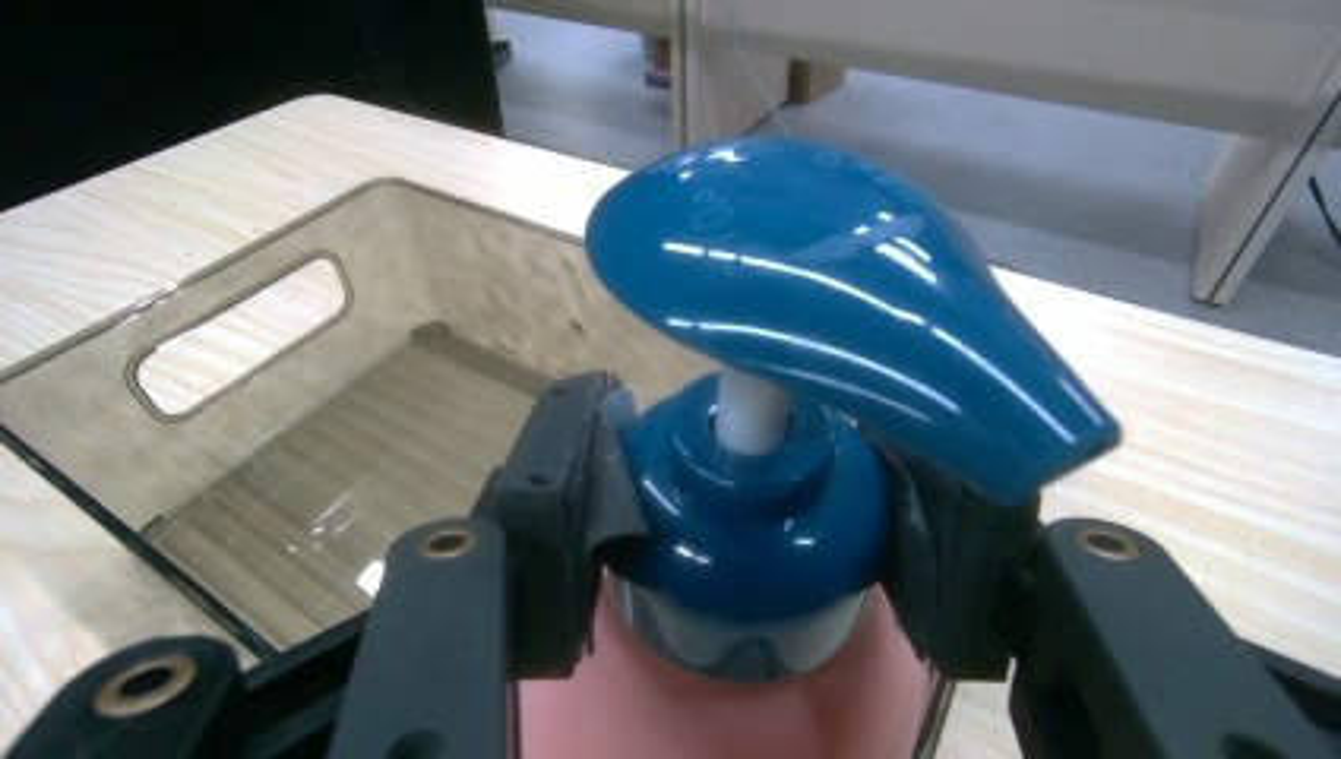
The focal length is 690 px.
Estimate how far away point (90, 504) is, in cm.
16.2
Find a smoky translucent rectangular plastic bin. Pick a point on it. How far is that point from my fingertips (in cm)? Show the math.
Where the fingertips would meet: pixel (724, 419), depth ≈ 11.2 cm
Smoky translucent rectangular plastic bin: pixel (276, 419), depth ≈ 27.8 cm
Forward = object depth − fingertip depth = 27.8 − 11.2 = 16.6 cm
Right of the fingertips ≈ -16.8 cm
Down from the fingertips ≈ 1.0 cm
Total distance = √(forward² + right² + down²) = √(16.6² + (-16.8)² + 1.0²) = 23.6 cm
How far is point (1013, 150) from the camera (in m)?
1.85
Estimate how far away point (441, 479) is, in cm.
26.3
